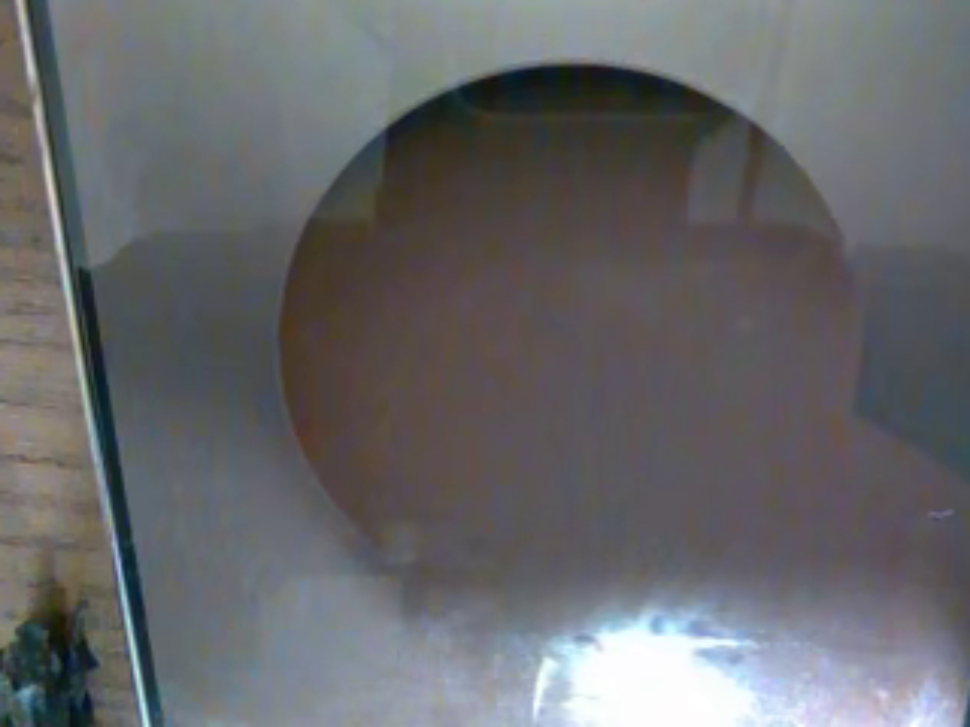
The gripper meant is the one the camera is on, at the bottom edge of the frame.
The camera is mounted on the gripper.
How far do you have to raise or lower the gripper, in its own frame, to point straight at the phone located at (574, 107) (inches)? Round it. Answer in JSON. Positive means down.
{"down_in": -2}
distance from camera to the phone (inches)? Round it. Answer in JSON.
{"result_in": 3}
